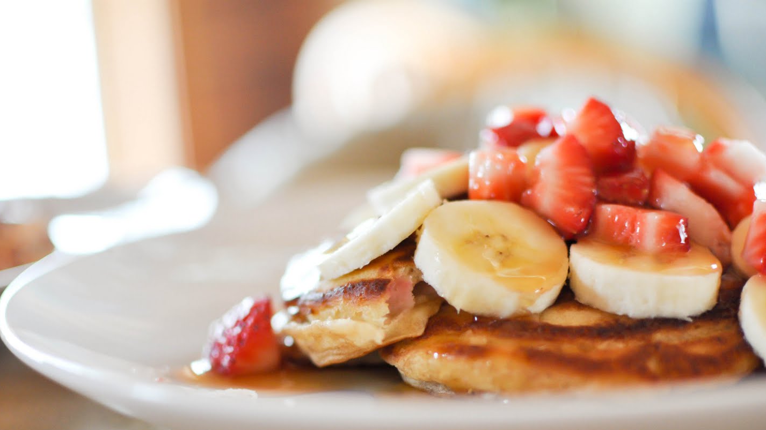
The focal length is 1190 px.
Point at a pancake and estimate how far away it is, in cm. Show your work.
Position in the image: (574, 350)
Opposite edges: (385, 358), (746, 342)
Span in pixels = sqrt((746 - 385)**2 + (358 - 342)**2) = 361 px
Real span ~ 7.6 cm
Distance = focal length * real span / span in pixels = 1190 * 7.6 / 361 = 25.1 cm
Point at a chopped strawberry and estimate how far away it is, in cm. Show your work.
Position in the image: (640, 228)
Opposite edges: (591, 221), (688, 238)
Span in pixels = sqrt((688 - 591)**2 + (238 - 221)**2) = 98 px
Real span ~ 2.1 cm
Distance = focal length * real span / span in pixels = 1190 * 2.1 / 98 = 25.5 cm
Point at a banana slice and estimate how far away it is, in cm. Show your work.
Position in the image: (491, 258)
Opposite edges: (419, 238), (567, 275)
Span in pixels = sqrt((567 - 419)**2 + (275 - 238)**2) = 153 px
Real span ~ 3.3 cm
Distance = focal length * real span / span in pixels = 1190 * 3.3 / 153 = 25.7 cm
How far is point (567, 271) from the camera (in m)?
0.259
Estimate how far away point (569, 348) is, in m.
0.248
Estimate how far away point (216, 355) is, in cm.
28.4
